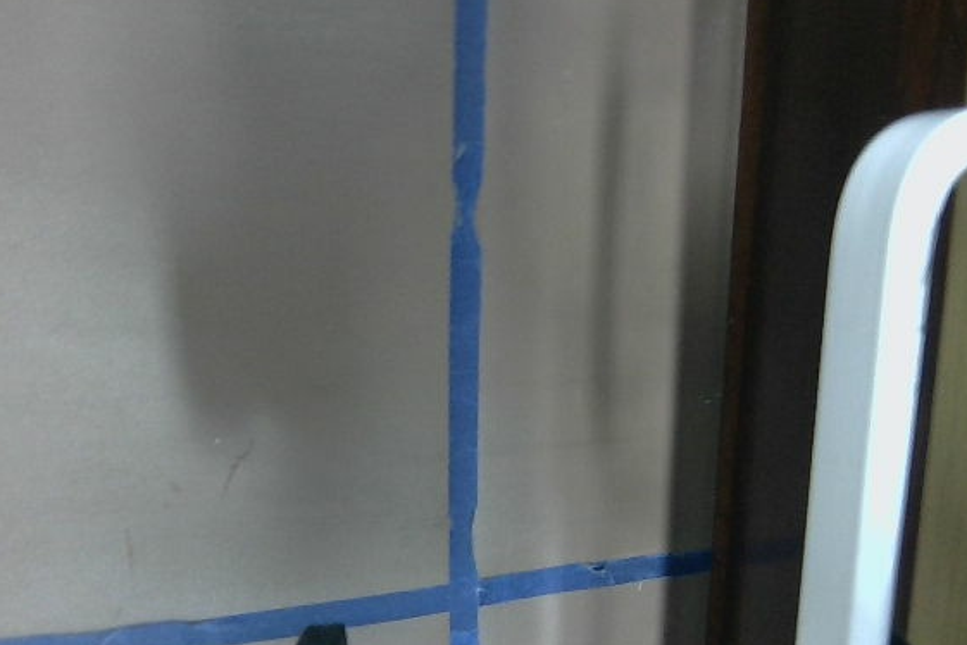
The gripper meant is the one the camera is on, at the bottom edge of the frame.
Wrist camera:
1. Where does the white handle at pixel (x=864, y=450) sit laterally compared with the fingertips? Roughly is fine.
Roughly 5 centimetres to the right.
